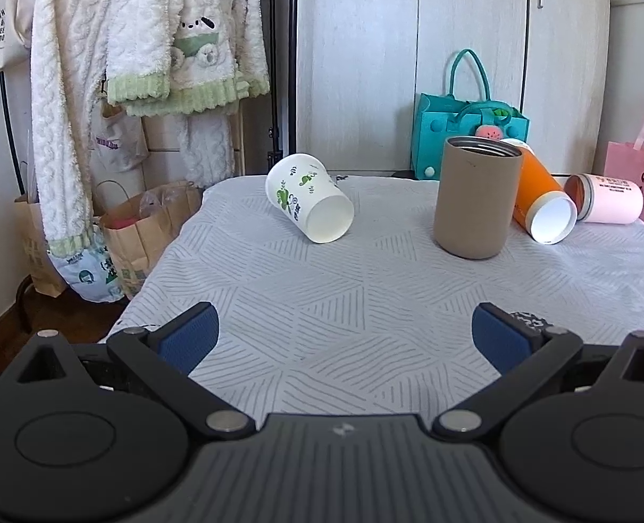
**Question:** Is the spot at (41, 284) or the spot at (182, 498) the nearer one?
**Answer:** the spot at (182, 498)

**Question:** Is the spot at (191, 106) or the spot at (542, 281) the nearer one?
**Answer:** the spot at (542, 281)

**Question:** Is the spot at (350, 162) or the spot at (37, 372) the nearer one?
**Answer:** the spot at (37, 372)

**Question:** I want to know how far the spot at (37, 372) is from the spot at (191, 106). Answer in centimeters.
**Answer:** 74.0 cm

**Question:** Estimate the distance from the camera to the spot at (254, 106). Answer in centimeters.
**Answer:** 124.1 cm

